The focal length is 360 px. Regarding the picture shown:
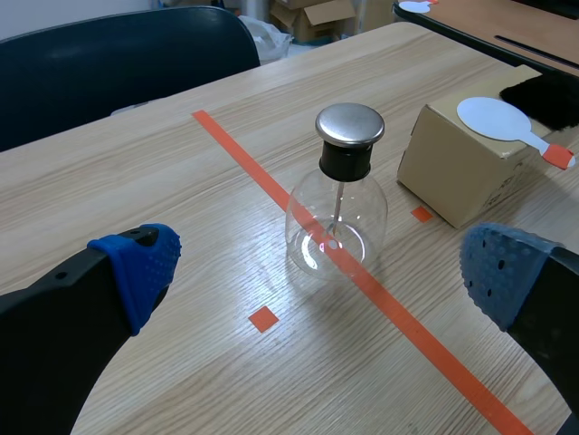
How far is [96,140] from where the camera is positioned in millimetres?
468

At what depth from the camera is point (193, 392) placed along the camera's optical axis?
279 millimetres

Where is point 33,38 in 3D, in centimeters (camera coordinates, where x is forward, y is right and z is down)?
(48.2, -35.4, -25.6)

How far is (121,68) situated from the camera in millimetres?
533

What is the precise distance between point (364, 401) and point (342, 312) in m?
0.08

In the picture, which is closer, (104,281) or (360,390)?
(104,281)

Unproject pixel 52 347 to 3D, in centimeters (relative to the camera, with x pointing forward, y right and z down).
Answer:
(6.8, -4.6, 2.4)

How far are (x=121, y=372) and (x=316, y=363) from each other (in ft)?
0.52

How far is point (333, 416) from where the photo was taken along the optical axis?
27.1cm

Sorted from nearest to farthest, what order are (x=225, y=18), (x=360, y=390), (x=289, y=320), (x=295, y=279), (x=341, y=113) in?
1. (x=341, y=113)
2. (x=360, y=390)
3. (x=289, y=320)
4. (x=295, y=279)
5. (x=225, y=18)

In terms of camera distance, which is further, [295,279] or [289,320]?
[295,279]

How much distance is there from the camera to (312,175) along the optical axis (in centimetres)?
30.2

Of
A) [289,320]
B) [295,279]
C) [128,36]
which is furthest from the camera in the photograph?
[128,36]

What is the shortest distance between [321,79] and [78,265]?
1.860ft

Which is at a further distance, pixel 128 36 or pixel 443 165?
pixel 128 36

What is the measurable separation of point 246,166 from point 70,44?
0.32m

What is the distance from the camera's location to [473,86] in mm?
381

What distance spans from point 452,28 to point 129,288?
0.83m

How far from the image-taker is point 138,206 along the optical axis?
39.7cm

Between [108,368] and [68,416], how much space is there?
0.822 ft

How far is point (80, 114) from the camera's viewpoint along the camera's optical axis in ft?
1.73

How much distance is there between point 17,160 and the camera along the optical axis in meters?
0.44

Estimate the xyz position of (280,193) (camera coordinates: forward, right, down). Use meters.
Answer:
(0.415, -0.014, -0.037)
